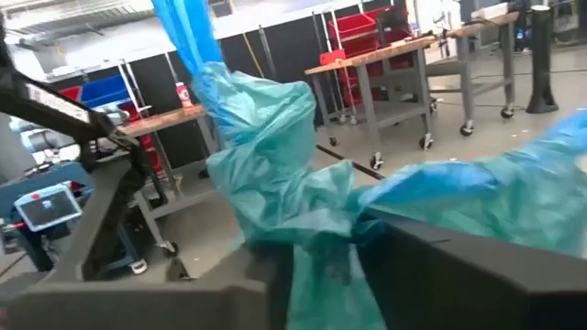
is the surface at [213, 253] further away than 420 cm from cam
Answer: no
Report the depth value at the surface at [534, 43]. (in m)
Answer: Roughly 2.848 m.
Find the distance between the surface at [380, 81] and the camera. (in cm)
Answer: The depth is 342.4 cm.
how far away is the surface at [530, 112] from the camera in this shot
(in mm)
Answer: Depth: 2910 mm.
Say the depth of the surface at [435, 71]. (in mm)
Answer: The surface at [435, 71] sits about 2932 mm away.
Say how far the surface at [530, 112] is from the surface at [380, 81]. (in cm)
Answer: Roughly 151.2 cm in a straight line.
